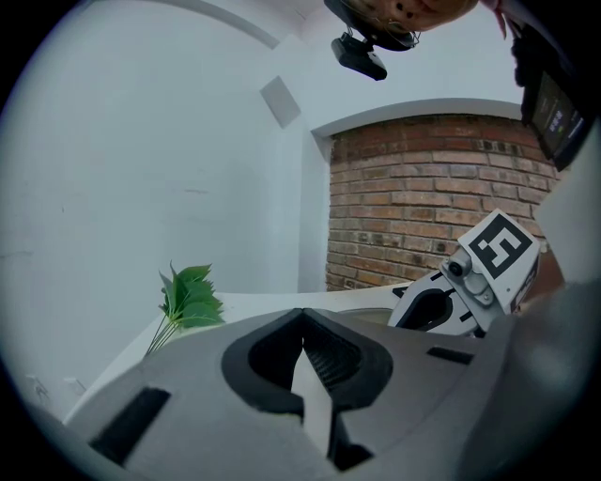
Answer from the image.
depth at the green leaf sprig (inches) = 8.1
